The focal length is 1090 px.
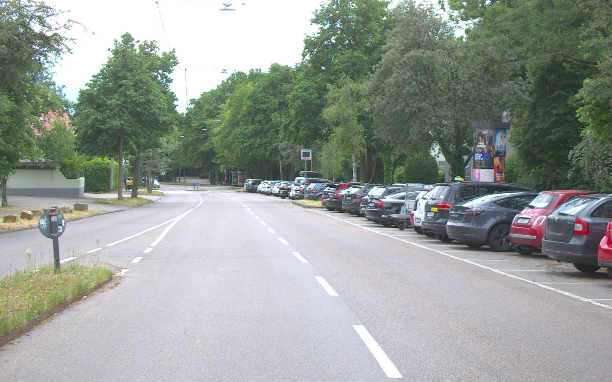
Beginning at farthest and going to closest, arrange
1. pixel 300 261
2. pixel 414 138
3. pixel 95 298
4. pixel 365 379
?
pixel 414 138
pixel 300 261
pixel 95 298
pixel 365 379

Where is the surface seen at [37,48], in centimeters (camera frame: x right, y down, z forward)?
(-711, -367, 2912)

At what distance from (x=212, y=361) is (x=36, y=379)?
5.00ft

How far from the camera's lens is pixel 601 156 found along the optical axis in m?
46.8

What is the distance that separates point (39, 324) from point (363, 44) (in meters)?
67.9

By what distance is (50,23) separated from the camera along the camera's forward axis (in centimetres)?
2969

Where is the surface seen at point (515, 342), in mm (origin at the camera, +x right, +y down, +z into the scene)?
(2053, 1494, 10596)

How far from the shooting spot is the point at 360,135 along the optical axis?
66020mm

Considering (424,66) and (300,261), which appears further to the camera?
(424,66)

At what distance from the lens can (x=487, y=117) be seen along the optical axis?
48460mm

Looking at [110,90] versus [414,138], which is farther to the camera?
[110,90]

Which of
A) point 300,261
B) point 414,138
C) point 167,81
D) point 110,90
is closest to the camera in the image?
point 300,261

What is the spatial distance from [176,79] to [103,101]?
11066 millimetres

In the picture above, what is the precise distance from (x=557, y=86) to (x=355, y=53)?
22.7m

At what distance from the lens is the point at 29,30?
30.3m

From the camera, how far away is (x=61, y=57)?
102 ft

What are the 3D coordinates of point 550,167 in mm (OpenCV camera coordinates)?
(12675, -1014, 56288)

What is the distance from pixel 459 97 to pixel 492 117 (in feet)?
6.27

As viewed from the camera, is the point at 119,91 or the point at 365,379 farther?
the point at 119,91

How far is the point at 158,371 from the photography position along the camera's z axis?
8.67 metres

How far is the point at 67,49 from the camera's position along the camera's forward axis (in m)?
30.8

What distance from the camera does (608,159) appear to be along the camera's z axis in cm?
4624

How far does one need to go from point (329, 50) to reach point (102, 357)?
224 ft
